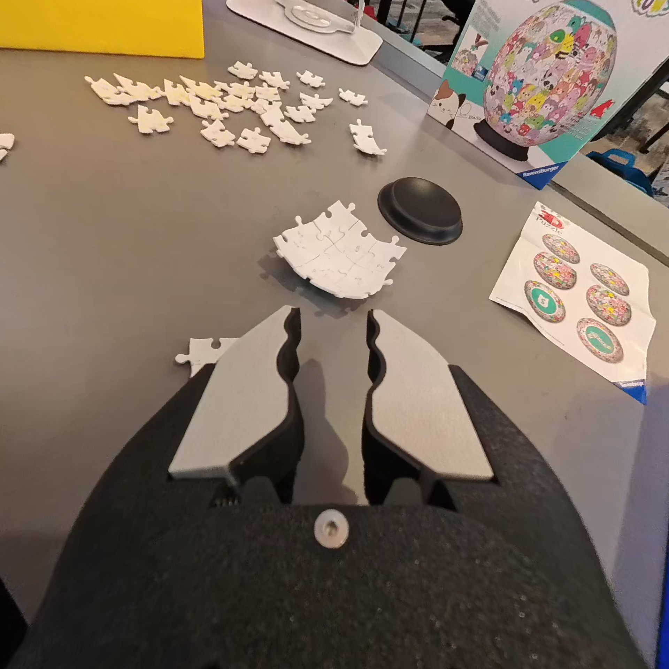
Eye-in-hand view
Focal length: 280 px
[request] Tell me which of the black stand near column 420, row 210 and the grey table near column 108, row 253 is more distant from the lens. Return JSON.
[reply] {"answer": "black stand"}
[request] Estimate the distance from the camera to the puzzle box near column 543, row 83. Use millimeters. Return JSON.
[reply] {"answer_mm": 311}
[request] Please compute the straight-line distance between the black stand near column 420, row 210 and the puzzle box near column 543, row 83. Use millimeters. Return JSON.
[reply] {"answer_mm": 225}
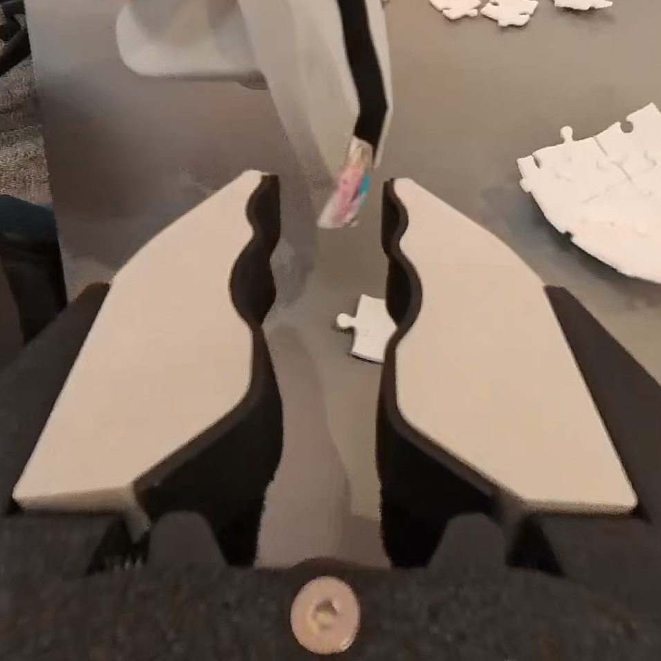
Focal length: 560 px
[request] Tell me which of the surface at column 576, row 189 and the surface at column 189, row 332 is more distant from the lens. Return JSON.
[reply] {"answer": "surface at column 576, row 189"}
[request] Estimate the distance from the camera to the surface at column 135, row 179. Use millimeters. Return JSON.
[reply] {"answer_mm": 256}
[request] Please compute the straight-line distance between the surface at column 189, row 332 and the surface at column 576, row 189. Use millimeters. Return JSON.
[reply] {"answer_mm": 202}
